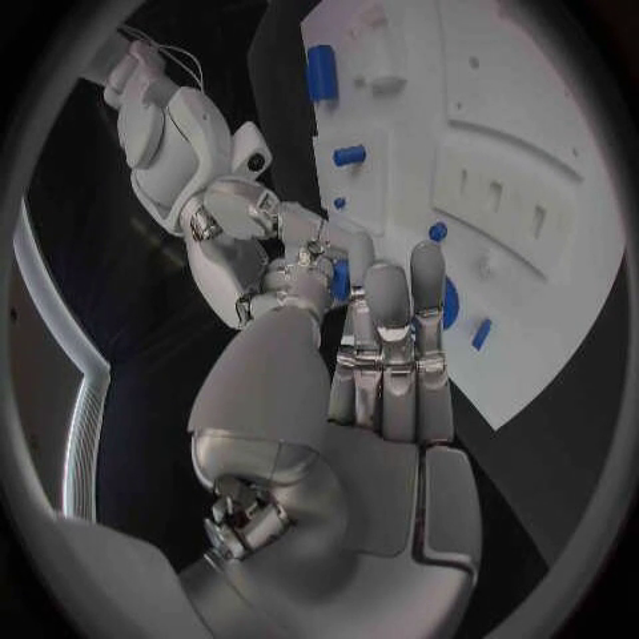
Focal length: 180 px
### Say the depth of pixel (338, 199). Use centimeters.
24.0 centimeters.

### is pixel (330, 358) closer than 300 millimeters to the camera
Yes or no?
No.

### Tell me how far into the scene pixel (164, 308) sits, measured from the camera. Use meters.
1.020 meters.

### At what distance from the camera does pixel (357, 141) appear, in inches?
6.8 inches.

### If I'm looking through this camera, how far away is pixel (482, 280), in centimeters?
12.5 centimeters.

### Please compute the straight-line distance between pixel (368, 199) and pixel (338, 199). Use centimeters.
5.2 centimeters.

